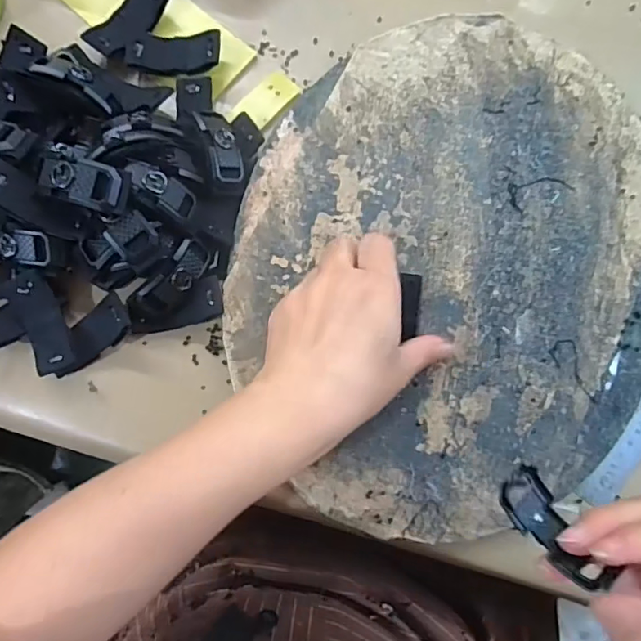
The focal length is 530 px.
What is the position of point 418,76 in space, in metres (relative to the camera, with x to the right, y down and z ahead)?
(0.069, -0.167, 0.399)

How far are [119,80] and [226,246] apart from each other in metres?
0.15

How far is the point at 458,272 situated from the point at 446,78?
143 mm

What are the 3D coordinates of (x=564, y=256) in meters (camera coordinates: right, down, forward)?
(0.166, -0.040, 0.369)

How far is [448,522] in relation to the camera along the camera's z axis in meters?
0.32

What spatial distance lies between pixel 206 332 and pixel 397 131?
193 millimetres

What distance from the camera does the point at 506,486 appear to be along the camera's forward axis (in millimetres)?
223

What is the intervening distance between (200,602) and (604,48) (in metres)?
0.52

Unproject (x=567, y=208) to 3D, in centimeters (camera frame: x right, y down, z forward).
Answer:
(17.0, -7.3, 37.9)

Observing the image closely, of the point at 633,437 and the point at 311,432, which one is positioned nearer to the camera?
the point at 311,432

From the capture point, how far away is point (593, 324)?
0.36 metres

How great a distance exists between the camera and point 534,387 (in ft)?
1.13

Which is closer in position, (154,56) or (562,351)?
(562,351)

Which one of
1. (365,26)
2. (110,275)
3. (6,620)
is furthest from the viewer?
(365,26)

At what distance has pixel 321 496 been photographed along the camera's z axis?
1.052 feet

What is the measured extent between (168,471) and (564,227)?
0.996 feet

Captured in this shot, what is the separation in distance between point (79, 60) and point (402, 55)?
0.22 metres

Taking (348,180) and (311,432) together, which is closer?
(311,432)

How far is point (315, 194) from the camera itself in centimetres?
37.1

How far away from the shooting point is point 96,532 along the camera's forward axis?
0.787 ft

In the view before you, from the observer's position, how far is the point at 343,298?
0.930 feet

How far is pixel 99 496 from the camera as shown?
248mm

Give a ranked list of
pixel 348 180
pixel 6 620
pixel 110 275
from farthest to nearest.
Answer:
pixel 348 180 → pixel 110 275 → pixel 6 620
